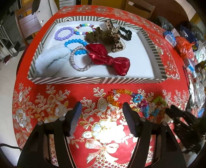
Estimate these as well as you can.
From the lens, the striped tray @ 97,80 is about fourteen centimetres away.
The camera's distance to the red bow @ 109,59 comes out to sixteen centimetres.
From the viewpoint of this photo, the leopard scrunchie @ 107,37 is eighteen centimetres away.
The distance separating the leopard scrunchie @ 107,37 and point 88,104 is roughly seventeen centimetres.
Seen from the camera, point 42,67 lies at a depth of eleven centimetres.
Point 139,96 lies at a distance from the striped tray @ 97,80 of about ten centimetres.
Relative to the camera, point 91,42 is deeper than point 88,104 by four centimetres.
